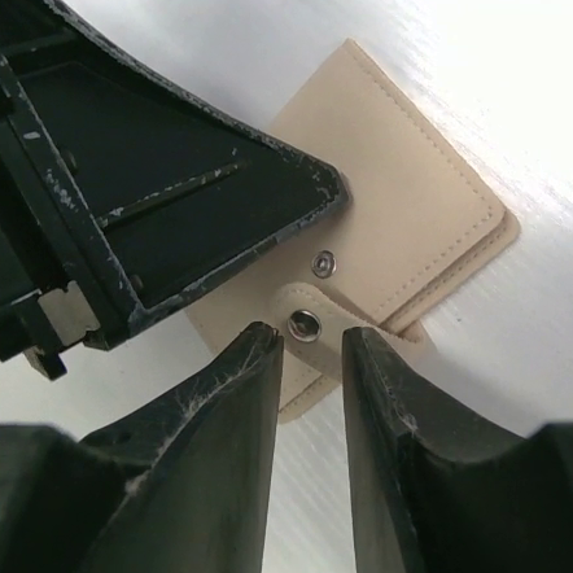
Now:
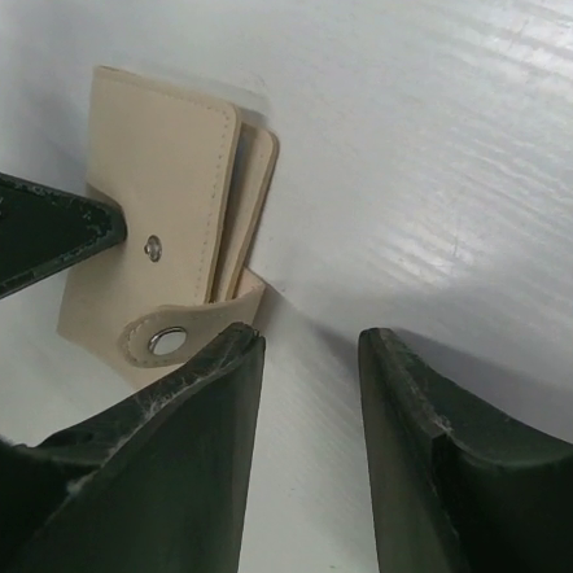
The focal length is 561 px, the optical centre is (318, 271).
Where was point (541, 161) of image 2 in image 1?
out of view
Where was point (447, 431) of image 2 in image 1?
on the gripper
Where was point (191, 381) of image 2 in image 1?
on the gripper
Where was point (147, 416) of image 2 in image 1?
on the gripper
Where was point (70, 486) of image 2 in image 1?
on the gripper
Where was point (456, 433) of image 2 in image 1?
on the gripper
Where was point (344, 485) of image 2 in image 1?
hidden
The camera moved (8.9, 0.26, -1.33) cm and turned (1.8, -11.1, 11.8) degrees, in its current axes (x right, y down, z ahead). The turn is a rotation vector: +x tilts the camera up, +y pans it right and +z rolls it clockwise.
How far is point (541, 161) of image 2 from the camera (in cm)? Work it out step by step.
Match in image 1: out of view, so can't triangulate
Depth by eye ≈ 12.4 cm
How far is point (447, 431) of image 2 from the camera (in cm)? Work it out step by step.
Match in image 1: it moves with the camera, so can't triangulate
Depth by eye ≈ 7.8 cm
